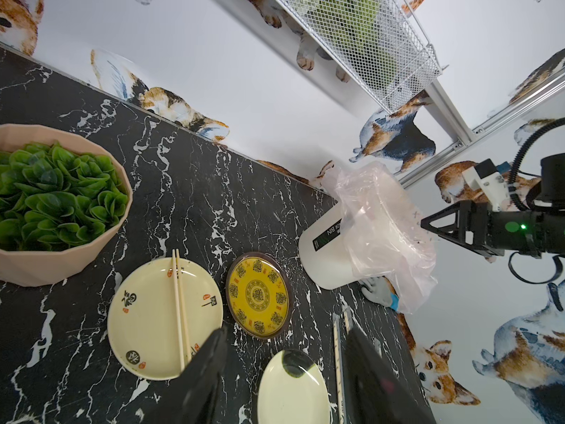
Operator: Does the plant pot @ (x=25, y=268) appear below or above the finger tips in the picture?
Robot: above
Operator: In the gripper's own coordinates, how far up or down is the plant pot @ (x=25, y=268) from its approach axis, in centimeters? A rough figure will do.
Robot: 5 down
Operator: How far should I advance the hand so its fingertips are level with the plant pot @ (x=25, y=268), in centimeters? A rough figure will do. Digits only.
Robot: 10
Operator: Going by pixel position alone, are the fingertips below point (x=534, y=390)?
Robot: no
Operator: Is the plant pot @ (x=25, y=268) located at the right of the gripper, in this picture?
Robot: no
